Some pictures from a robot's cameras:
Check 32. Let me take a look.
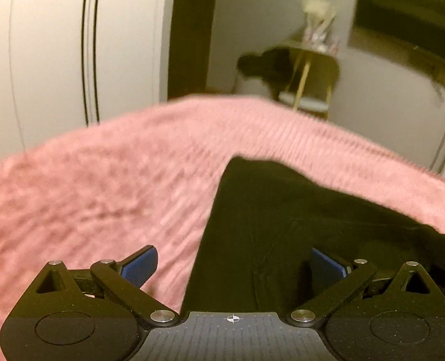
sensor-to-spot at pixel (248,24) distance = 6.3 feet.
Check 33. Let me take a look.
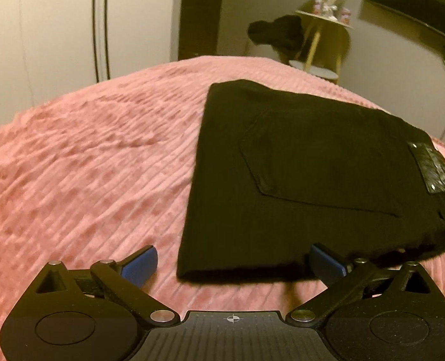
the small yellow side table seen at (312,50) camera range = 4.7 feet.
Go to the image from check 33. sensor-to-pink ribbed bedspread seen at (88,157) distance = 0.8 feet.
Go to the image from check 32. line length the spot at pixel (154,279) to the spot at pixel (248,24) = 7.8 feet.
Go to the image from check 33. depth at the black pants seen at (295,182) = 0.7 feet.
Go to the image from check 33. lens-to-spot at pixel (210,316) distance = 0.2 feet.
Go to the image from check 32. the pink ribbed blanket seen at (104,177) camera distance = 1.0 feet.
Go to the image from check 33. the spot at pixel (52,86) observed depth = 2.9 feet.
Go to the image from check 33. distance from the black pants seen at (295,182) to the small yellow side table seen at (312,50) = 5.5 feet.
